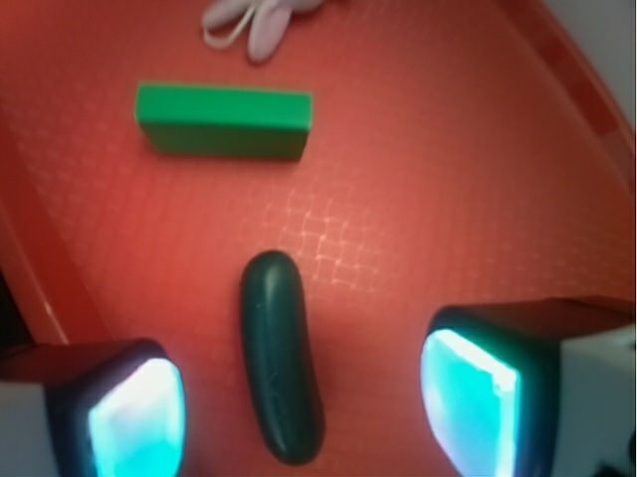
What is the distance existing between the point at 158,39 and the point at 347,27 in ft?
0.297

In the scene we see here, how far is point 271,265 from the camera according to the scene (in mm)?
109

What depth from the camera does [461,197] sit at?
15.1cm

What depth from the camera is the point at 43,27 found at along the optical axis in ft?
0.452

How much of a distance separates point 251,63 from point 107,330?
12.9 cm

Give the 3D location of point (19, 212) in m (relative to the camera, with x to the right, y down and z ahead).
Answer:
(-0.107, -0.012, 0.116)

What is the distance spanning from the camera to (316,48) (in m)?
0.153

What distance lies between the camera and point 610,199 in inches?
6.48

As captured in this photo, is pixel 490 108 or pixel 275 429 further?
pixel 490 108

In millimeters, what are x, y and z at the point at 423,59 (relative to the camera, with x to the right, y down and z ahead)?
(61, -93, 161)

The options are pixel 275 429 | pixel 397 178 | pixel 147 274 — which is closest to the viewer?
pixel 275 429

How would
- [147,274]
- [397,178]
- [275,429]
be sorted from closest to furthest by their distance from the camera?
1. [275,429]
2. [147,274]
3. [397,178]

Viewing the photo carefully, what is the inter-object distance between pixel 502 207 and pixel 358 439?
0.123 meters

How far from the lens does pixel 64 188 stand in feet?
0.421

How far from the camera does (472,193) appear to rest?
0.152 metres

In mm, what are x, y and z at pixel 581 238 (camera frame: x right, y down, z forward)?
(142, -2, 157)

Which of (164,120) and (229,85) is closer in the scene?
(164,120)

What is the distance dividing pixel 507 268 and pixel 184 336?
14.4 centimetres

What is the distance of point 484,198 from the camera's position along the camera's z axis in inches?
6.00

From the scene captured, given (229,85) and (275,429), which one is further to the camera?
(229,85)

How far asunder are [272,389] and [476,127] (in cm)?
15.2

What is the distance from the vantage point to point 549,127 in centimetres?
16.6

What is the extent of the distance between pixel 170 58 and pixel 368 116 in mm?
94
